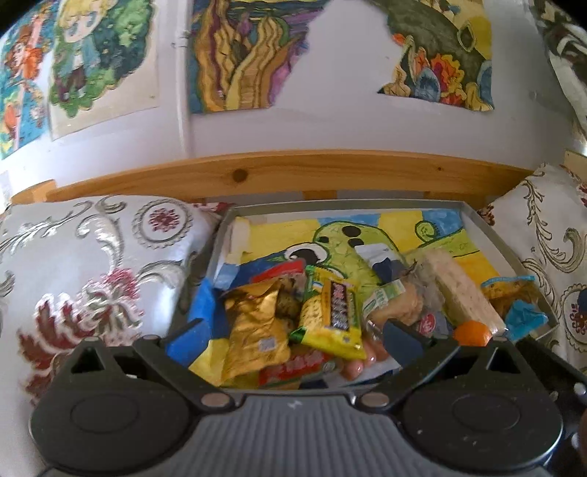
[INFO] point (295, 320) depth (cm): 23.4
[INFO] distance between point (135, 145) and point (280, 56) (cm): 27.2
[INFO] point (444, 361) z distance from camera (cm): 7.5
